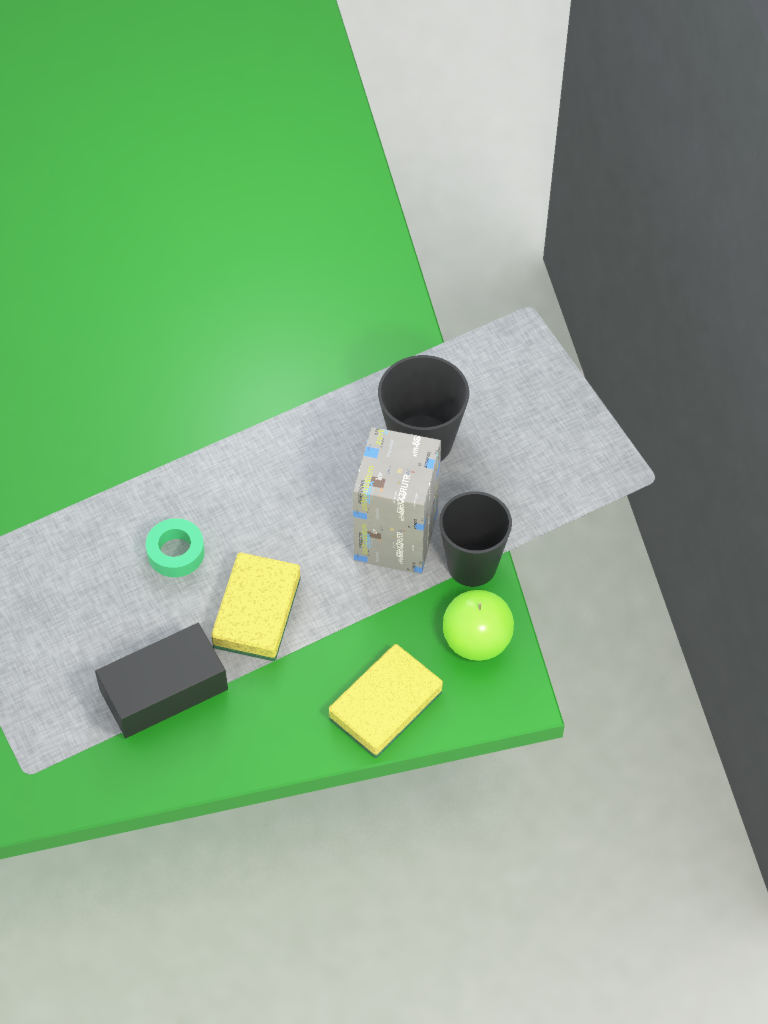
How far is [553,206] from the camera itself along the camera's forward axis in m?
3.037

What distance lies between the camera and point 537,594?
9.381 feet

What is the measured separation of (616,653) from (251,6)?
39.10 inches

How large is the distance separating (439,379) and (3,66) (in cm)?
69.4

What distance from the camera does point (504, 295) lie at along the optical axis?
3.134 meters

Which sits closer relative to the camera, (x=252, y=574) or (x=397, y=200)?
(x=252, y=574)

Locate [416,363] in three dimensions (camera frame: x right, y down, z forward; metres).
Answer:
(0.032, -0.148, 2.062)

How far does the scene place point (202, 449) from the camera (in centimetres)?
210.1

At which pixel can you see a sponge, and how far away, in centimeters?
(256, 606), 197.6 centimeters

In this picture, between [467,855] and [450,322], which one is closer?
[467,855]

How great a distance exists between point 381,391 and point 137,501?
0.269 metres

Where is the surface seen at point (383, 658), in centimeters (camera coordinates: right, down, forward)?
(0.0, 13.8, 194.8)

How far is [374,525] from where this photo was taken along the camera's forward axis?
1.965 meters

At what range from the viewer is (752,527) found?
238.9 cm

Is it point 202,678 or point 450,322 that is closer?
point 202,678

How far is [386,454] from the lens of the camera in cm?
194.4

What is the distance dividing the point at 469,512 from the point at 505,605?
10.5 cm

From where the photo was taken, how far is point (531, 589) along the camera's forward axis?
9.395 feet
